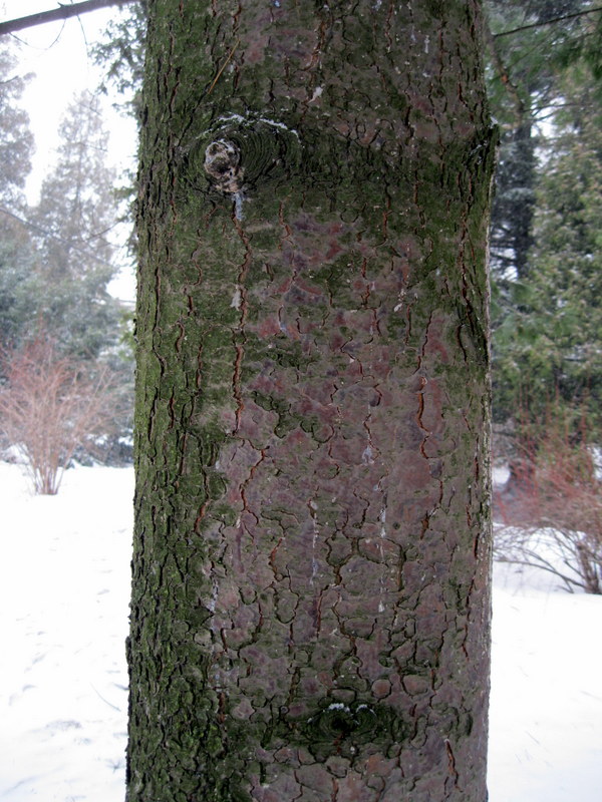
Q1. To grasp the bark knot at (224,165), what opening width is needed, in cm? Round it. Tell me briefly.
A1. About 3 cm across.

Q2. The bark knot at (224,165) is how far from the camera, in cm? Round it. Answer in a sentence.
A2. It's 73 cm away.

Q3. how long is the thing, the bark knot at (224,165)
Use cm. Round it. Tell me briefly.
A3. Approximately 5 cm.

Q4. From the image, estimate how long the twig at (223,66) really is. Use cm. Round it. Answer in a sentence.
A4. It's about 6 cm long.

